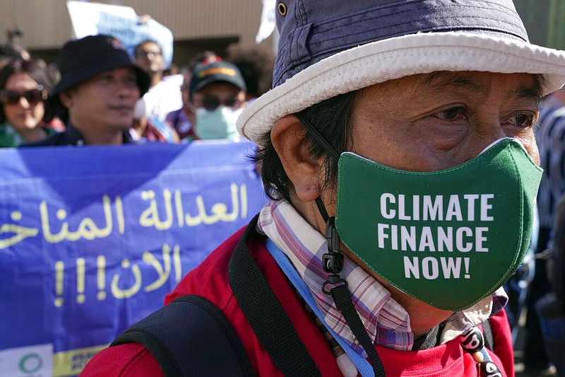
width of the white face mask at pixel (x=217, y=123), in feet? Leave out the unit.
0.5

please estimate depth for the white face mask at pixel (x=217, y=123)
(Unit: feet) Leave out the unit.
11.7

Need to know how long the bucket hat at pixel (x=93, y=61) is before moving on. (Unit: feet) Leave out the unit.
0.9

